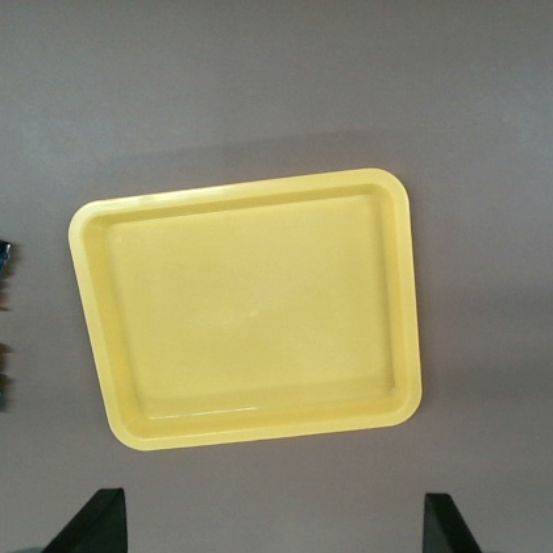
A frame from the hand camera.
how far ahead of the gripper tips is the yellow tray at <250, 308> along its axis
approx. 382 mm
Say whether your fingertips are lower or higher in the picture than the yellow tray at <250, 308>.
lower
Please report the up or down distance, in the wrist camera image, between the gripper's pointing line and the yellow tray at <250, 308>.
up 26 mm
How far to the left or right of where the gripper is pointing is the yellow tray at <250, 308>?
left 52 mm
